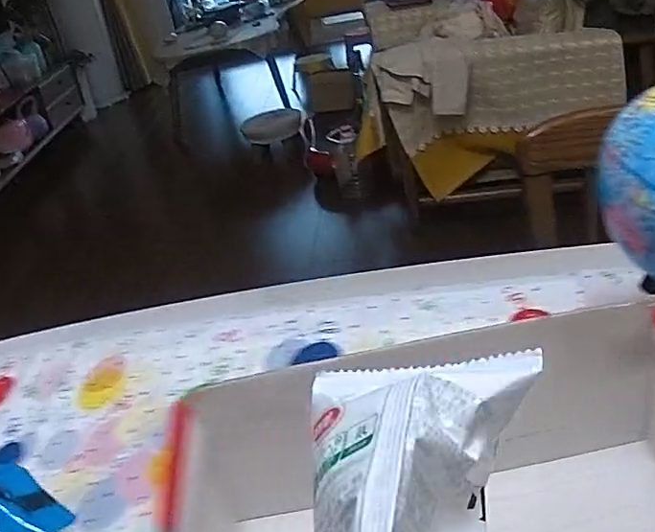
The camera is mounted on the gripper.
Q: Okay, pixel (323, 11) versus pixel (212, 455): which one's closer to the camera?
A: pixel (212, 455)
Q: Of pixel (169, 515) and pixel (160, 90), which is a longer way from the camera?
A: pixel (160, 90)
Q: Which of these is closer to the viewer: pixel (443, 319) or pixel (21, 202)?
A: pixel (443, 319)
Q: Depth estimate for pixel (48, 110), please. Round it.
A: 4.0 m
Q: If I drew a straight line from pixel (443, 319) to pixel (323, 11), how long would it be? Round it.
A: 4.3 m
